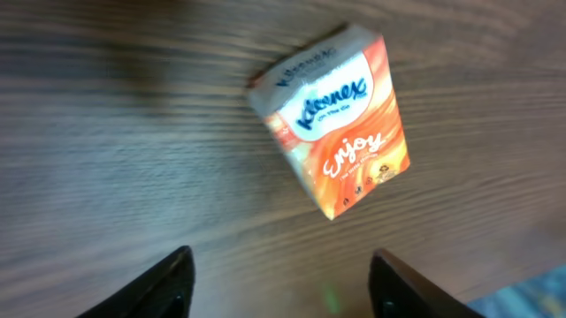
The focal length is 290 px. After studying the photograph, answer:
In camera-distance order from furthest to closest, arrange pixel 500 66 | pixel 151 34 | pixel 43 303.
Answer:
pixel 500 66 > pixel 43 303 > pixel 151 34

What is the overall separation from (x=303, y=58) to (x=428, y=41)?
71mm

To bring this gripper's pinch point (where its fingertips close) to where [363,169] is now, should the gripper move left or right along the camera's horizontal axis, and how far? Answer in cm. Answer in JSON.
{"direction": "right", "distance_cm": 3.9}

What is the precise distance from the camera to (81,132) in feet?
0.350

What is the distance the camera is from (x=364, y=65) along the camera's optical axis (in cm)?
10.2

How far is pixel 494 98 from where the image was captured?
185 mm

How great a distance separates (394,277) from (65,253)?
14.4cm

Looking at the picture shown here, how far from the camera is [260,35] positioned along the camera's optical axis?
0.364ft

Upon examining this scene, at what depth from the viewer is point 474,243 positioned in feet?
1.023

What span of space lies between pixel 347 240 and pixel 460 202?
114 mm

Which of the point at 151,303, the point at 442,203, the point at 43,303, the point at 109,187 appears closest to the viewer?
the point at 151,303

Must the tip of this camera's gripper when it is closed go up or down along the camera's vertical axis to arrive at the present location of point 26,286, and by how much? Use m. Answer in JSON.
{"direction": "down", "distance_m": 0.027}

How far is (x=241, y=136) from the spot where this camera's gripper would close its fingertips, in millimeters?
61

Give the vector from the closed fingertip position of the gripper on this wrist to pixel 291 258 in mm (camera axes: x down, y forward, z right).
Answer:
(36, 107, 8)

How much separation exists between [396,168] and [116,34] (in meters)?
0.131

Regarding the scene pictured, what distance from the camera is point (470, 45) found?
152 mm

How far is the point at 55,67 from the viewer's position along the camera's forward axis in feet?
0.305

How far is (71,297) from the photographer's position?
0.491 ft

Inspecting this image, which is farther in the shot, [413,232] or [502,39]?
[413,232]

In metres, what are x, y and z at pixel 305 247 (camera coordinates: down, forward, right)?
(0.063, 0.200, 0.018)

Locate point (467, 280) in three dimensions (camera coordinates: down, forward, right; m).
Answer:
(0.162, 0.375, 0.247)

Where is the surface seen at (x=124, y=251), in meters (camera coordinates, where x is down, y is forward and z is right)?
(0.048, 0.145, -0.080)

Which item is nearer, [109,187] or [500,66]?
[109,187]

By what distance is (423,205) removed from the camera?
22.7 cm

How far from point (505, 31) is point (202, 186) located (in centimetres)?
18.3
